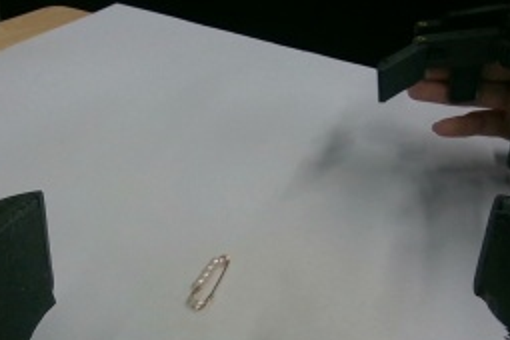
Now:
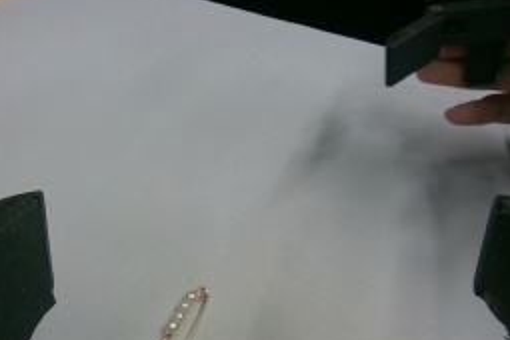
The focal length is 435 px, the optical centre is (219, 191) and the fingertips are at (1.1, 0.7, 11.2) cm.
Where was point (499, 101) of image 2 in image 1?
[481, 116]
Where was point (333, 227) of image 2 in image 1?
[335, 220]
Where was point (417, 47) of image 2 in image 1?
[405, 69]
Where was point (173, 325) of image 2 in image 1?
[201, 281]
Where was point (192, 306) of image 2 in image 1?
[216, 269]
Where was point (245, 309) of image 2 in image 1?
[258, 274]
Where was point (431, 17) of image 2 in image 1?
[416, 45]
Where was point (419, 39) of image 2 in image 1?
[406, 63]
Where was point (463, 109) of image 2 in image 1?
[447, 122]
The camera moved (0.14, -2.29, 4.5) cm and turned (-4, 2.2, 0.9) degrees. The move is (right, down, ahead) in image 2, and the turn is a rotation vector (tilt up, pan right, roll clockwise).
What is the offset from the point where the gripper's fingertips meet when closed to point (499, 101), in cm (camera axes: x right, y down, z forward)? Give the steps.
Same point in image 1: (481, 116)
Lens distortion: small
Without the rotation = (481, 116) rotated by (4, -2.2, -0.9) degrees = (461, 82)
Disparity in x = 461 - 499 = -38 px
Pixels from centre = 461 - 219 = 242 px
Depth = (focal length * move right - pixels from centre * move ahead) / disparity = (435 * 0.14 - 242 * 4.5) / (-38) = (60.9 - 1089) / (-38) = -1028.1 / (-38) = 27.1 cm
Right of the camera ~ 17.6 cm
Down from the camera ~ -5.7 cm
From the fingertips = (right, down, depth) - fingertips = (17.6, -5.7, 27.1) - (1.1, 0.7, 11.2) = (16.5, -6.4, 15.9) cm
Between the fingers? no
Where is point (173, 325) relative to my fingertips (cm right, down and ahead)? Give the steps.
Same point in image 1: (201, 281)
Lens distortion: small
Without the rotation = (201, 281) rotated by (4, -2.2, -0.9) degrees = (186, 250)
Disparity in y = 250 - 325 = -75 px
Pixels from centre = 250 - 191 = 59 px
Depth = (focal length * move down - pixels from centre * move ahead) / disparity = (435 * (-2.29) - 59 * 4.5) / (-75) = (-996.15 - 265.5) / (-75) = -1261.65 / (-75) = 16.8 cm
Right of the camera = (x - centre x) * depth / focal length = (173 - 219) * 16.8 / 435 = -1.8 cm
Down from the camera = (y - centre y) * depth / focal length = (325 - 191) * 16.8 / 435 = 5.2 cm
From the fingertips = (right, down, depth) - fingertips = (-1.8, 5.2, 16.8) - (1.1, 0.7, 11.2) = (-2.9, 4.5, 5.6) cm
Between the fingers? no
